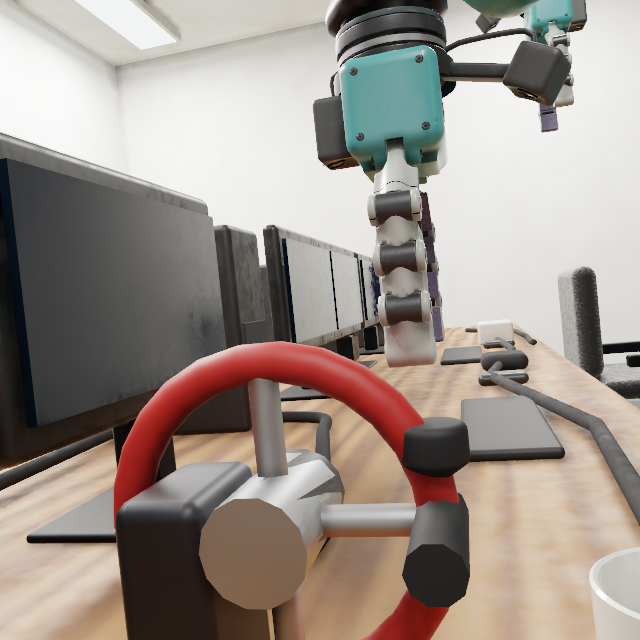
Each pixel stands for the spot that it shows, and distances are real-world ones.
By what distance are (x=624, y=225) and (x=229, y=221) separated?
2.990m

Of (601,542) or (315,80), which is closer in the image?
(601,542)

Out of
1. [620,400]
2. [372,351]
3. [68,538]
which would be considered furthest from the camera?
[372,351]

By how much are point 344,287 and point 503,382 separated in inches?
32.65

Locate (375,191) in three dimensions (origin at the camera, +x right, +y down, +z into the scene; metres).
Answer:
(0.027, -0.063, 0.299)

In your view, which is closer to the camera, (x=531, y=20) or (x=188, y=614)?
(x=188, y=614)

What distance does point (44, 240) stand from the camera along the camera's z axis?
0.598 meters

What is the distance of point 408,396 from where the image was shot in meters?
1.453

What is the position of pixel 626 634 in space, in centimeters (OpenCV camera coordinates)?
(13.8, 14.2, 27.4)

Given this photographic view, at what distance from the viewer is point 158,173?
5.115 meters

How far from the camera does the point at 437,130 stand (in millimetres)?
310

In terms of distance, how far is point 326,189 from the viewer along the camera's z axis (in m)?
4.790

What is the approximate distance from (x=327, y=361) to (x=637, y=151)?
15.578ft

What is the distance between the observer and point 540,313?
14.654 feet

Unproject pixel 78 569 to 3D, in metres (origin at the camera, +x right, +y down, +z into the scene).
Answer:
(-0.244, 0.252, 0.613)

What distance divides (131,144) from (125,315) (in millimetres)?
4872

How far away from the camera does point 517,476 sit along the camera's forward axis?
2.514 feet

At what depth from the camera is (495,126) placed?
14.680ft

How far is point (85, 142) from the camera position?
4638 millimetres

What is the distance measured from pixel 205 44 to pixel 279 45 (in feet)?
2.029

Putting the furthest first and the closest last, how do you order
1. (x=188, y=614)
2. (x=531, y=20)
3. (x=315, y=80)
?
(x=315, y=80)
(x=531, y=20)
(x=188, y=614)

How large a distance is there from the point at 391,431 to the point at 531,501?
50.4cm

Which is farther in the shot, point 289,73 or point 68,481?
point 289,73
